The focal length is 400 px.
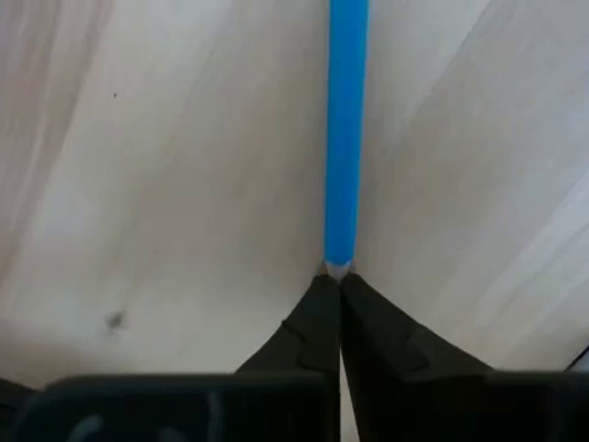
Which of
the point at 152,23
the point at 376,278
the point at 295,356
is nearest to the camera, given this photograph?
the point at 295,356

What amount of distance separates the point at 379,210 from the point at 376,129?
0.02 meters

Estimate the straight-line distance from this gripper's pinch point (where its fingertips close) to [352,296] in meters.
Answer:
0.02

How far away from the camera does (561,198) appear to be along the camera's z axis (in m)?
0.10

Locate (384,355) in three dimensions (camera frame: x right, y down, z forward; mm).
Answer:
(15, 22, 64)

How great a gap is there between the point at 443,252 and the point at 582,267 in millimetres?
43

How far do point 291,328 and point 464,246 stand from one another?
59 mm

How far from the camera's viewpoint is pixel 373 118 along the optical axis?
9.3 cm

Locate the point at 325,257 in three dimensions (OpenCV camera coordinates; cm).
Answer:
(0.8, 0.9, 10.4)

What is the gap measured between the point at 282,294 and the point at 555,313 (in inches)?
3.26

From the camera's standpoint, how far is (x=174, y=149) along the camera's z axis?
3.68 inches

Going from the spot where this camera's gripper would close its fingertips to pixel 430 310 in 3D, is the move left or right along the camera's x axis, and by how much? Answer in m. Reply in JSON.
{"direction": "right", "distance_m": 0.027}

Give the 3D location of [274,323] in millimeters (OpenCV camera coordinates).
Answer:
(-6, 29, 112)

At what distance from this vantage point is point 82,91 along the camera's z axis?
0.09 meters

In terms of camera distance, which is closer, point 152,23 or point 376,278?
point 152,23

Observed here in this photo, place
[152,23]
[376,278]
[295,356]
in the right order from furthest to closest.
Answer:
[376,278] → [152,23] → [295,356]

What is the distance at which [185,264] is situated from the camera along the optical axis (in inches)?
4.12

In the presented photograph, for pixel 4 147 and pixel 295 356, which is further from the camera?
pixel 4 147

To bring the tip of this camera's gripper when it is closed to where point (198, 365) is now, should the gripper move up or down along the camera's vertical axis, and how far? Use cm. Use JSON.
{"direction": "down", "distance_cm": 2.2}

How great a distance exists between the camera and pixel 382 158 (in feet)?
0.32

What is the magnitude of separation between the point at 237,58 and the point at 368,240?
0.06 metres

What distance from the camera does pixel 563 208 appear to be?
104mm

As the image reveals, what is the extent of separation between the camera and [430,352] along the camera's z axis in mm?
63

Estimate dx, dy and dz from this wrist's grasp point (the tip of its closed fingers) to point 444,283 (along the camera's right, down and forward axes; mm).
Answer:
(30, -3, 2)

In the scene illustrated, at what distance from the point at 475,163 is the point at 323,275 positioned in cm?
4.8

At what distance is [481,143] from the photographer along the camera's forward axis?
0.10 m

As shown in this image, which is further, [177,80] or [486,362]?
[486,362]
